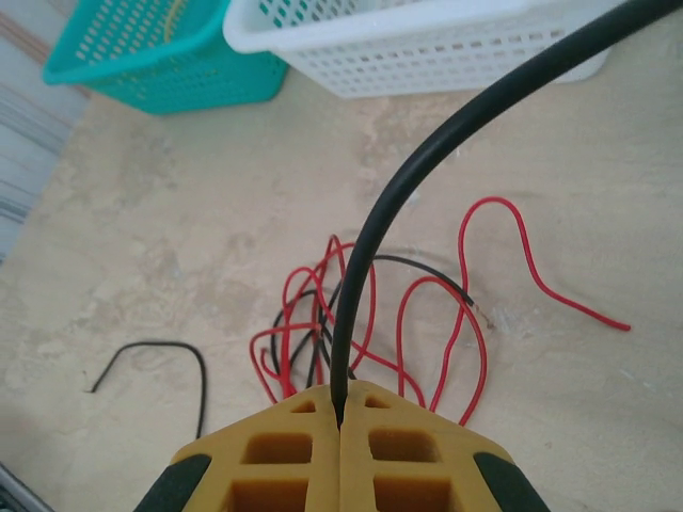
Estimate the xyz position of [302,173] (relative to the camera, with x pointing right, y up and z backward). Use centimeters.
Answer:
(-3.0, 6.7, -35.1)

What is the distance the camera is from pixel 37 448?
14.96 inches

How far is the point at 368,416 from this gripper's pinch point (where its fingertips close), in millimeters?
19

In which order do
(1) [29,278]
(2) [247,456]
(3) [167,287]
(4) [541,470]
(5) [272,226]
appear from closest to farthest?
(2) [247,456], (4) [541,470], (5) [272,226], (3) [167,287], (1) [29,278]

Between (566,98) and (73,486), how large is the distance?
1.549 feet

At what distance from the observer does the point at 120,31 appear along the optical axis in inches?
18.67

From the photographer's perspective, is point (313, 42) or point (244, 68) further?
point (244, 68)

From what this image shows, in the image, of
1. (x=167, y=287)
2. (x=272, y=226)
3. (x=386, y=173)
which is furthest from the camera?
(x=167, y=287)

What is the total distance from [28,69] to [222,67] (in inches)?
17.63

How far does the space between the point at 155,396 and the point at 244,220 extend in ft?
0.53

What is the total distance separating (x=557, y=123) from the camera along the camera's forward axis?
264 mm

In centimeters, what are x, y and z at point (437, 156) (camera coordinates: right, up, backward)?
(1.4, 1.4, -6.1)

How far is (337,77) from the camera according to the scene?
1.020ft

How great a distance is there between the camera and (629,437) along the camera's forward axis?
0.19 meters

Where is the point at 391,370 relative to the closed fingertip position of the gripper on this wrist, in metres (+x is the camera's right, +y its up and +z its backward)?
(0.031, -0.037, -0.162)

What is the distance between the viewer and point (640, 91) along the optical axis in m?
0.25

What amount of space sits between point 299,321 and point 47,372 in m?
0.29

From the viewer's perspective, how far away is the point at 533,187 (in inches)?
10.10

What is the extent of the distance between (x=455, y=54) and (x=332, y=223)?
139 mm

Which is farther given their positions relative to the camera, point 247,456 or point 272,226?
point 272,226

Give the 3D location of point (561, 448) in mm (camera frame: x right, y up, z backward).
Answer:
(108, -95, -203)

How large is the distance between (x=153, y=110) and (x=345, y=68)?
281mm

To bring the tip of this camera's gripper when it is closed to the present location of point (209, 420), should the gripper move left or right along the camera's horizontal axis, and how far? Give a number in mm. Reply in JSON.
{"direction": "left", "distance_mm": 95}

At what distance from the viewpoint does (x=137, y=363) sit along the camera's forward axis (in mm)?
360

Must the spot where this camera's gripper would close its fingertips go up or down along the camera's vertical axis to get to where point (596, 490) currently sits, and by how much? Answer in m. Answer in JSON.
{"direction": "down", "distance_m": 0.075}

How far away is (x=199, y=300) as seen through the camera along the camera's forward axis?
35.4 cm
